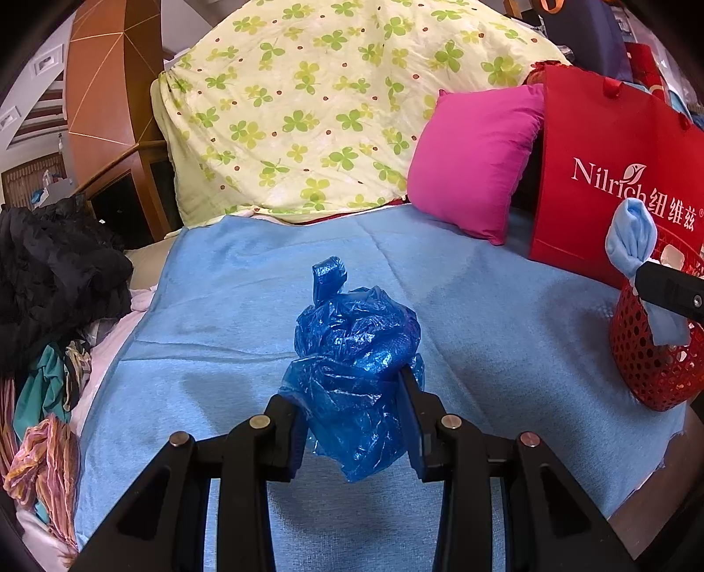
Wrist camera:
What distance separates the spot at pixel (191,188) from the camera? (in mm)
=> 876 millimeters
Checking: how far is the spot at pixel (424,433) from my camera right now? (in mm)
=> 73 millimeters
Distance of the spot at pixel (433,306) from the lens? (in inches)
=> 12.9 inches
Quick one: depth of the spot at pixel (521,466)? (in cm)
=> 5.3 centimeters
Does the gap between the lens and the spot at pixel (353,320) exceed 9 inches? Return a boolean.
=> false
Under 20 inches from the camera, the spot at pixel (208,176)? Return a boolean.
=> false
